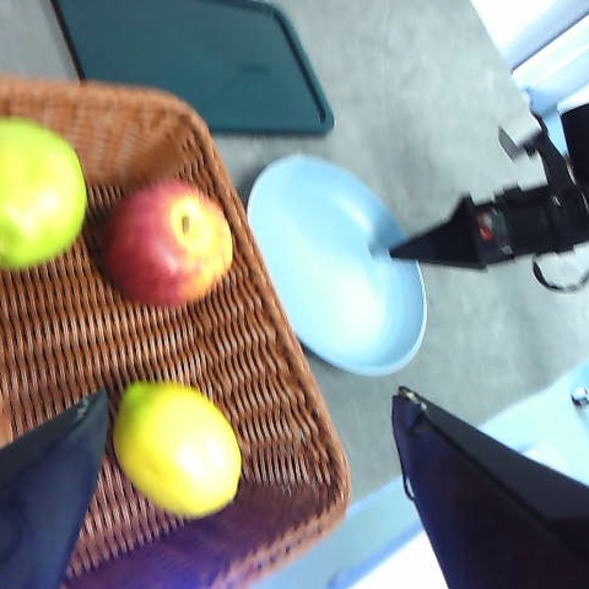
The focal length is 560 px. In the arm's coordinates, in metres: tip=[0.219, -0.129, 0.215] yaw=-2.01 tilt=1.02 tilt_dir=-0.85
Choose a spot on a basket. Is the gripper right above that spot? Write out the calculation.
Basket: pixel (96, 357)
Spot straight below the gripper: (30, 527)
Offset right in the image: about 0.016 m
Offset up in the image: about 0.093 m
Image right, in the arm's axes = (cos(yaw), sin(yaw)) = (cos(-2.01), sin(-2.01)) = (-0.425, -0.905)
Image up, in the arm's axes = (-sin(yaw), cos(yaw)) = (0.905, -0.425)
Move = offset right * image right + offset up * image up = 0.016 * (-0.425, -0.905) + 0.093 * (0.905, -0.425) = (0.077, -0.054) m
Target = tip + move = (0.219, -0.129) + (0.077, -0.054) = (0.296, -0.183) m
Length of the move = sqrt(0.077^2 + (-0.054)^2) = 0.094 m
Lined up (within 0.02 m)? 0.094 >= 0.02, so no
